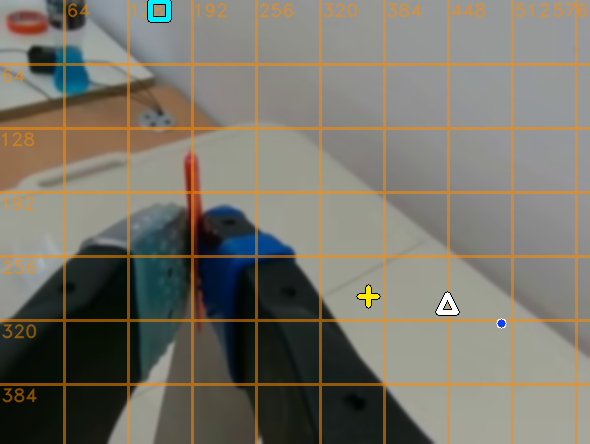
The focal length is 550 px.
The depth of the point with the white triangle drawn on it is five hundred thirty-nine millimetres.
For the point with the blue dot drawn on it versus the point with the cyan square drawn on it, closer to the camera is the point with the blue dot drawn on it.
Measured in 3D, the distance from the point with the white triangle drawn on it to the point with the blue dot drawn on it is fifty-two millimetres.
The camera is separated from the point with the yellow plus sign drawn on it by five hundred twenty-seven millimetres.
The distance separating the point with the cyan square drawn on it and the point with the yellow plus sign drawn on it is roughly eight hundred forty-five millimetres.
